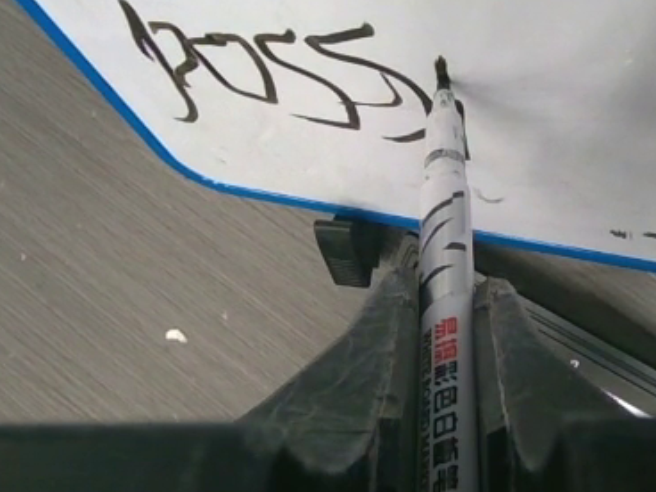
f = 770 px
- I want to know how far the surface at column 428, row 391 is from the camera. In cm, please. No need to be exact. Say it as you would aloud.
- Eleven centimetres
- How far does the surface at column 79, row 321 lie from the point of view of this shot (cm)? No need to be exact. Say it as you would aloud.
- Thirty-six centimetres
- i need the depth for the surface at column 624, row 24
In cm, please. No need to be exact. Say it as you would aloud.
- Thirteen centimetres
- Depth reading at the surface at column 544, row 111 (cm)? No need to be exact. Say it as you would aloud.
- Seventeen centimetres
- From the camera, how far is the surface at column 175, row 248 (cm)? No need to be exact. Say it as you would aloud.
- Thirty-three centimetres
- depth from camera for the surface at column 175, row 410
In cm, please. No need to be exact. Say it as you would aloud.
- Thirty-five centimetres
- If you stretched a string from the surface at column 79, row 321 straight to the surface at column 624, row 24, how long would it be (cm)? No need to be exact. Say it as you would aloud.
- Twenty-nine centimetres
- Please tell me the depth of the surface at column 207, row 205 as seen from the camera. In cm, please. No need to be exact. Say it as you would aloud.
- Thirty-two centimetres
